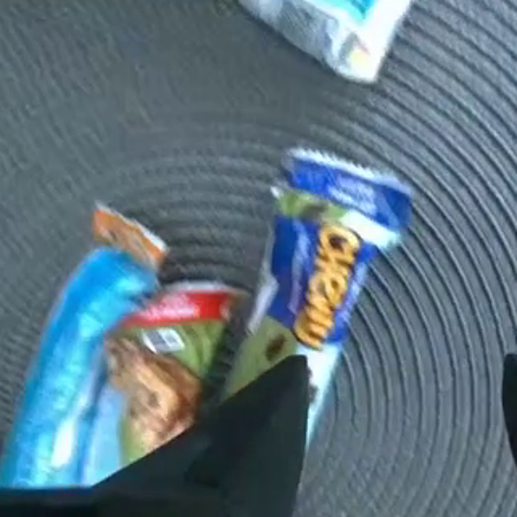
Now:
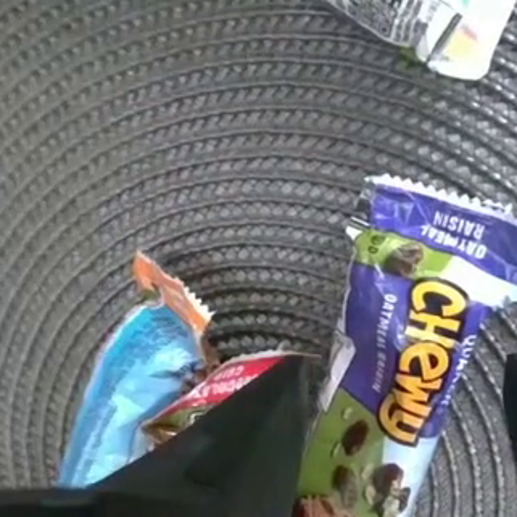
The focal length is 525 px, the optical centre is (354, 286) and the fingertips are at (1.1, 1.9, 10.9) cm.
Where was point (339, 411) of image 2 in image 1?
[263, 331]
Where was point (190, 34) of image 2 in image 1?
[149, 36]
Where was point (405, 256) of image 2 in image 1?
[315, 210]
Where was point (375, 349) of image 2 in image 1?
[291, 280]
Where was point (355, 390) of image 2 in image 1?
[276, 314]
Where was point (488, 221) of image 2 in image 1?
[377, 186]
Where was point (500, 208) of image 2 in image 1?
[387, 178]
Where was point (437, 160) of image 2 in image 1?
[341, 142]
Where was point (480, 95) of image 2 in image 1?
[375, 96]
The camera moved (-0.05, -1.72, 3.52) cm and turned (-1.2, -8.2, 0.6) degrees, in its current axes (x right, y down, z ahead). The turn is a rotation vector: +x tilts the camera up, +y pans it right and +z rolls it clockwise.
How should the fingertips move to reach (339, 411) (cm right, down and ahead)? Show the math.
Match in image 1: (263, 331)
Lens distortion: small
Corrected for the turn = (263, 331) rotated by (1.2, 8.2, -0.6) degrees = (340, 320)
Shift in y = 320 − 411 = -91 px
Pixels from centre = 320 − 286 = 34 px
Depth = (focal length × move down − pixels from centre × move ahead) ÷ shift = (525 × (-1.72) − 34 × 3.52) ÷ (-91) = (-903 − 119.68) ÷ (-91) = -1022.68 ÷ (-91) = 11.2 cm
Right of the camera = (x − centre x) × depth ÷ focal length = (339 − 354) × 11.2 ÷ 525 = -0.3 cm
Down from the camera = (y − centre y) × depth ÷ focal length = (411 − 286) × 11.2 ÷ 525 = 2.7 cm
Offset = (right, down, depth) − fingertips = (-0.3, 2.7, 11.2) − (1.1, 1.9, 10.9) = (-1.4, 0.8, 0.3) cm
Is that point where the fingertips would close? yes
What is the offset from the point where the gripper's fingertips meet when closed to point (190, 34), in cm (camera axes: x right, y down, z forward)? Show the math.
Match in image 1: (149, 36)
Lens distortion: small
Corrected for the turn = (149, 36) rotated by (1.2, 8.2, -0.6) degrees = (227, 35)
Shift in x = 227 − 190 = 37 px
Pixels from centre = 227 − 354 = -127 px
Depth = (focal length × move right − pixels from centre × move ahead) ÷ shift = (525 × (-0.05) − (-127) × 3.52) ÷ 37 = (-26.25 − (-447.04)) ÷ 37 = 420.79 ÷ 37 = 11.4 cm
Right of the camera = (x − centre x) × depth ÷ focal length = (190 − 354) × 11.4 ÷ 525 = -3.6 cm
Down from the camera = (y − centre y) × depth ÷ focal length = (34 − 286) × 11.4 ÷ 525 = -5.5 cm
Offset = (right, down, depth) − fingertips = (-3.6, -5.5, 11.4) − (1.1, 1.9, 10.9) = (-4.7, -7.4, 0.5) cm
Is that point where the fingertips would close? no
